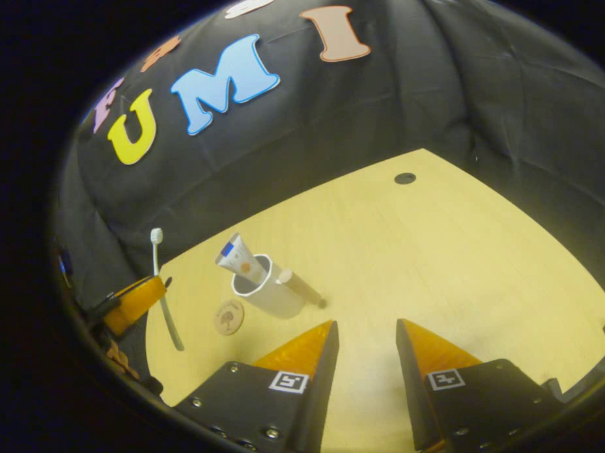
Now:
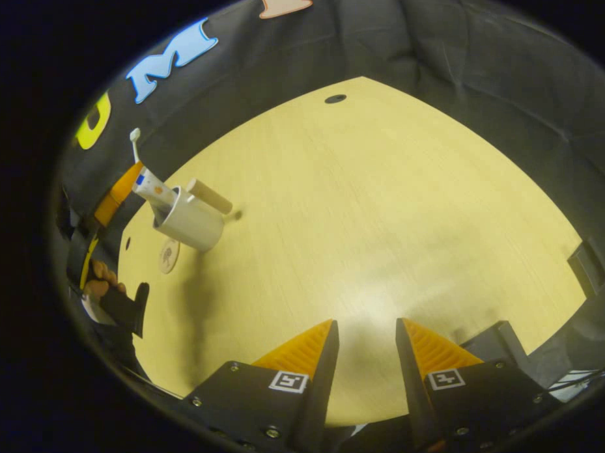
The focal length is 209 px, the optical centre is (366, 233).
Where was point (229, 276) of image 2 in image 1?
hidden
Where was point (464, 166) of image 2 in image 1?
[534, 260]
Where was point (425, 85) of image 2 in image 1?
[480, 158]
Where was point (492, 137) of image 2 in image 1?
[543, 214]
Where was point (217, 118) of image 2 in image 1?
[280, 177]
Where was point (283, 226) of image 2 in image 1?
[380, 318]
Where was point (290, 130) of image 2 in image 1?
[368, 209]
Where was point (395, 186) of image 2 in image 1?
[483, 284]
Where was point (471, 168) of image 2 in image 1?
[539, 261]
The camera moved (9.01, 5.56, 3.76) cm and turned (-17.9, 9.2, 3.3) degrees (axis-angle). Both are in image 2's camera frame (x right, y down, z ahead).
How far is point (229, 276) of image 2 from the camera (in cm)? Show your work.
Same point in image 1: hidden, so can't triangulate
Depth by eye ≈ 24.4 cm
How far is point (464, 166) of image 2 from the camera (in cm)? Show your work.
Same point in image 1: (534, 260)
Lens distortion: too large to triangulate
Depth by eye ≈ 26.3 cm
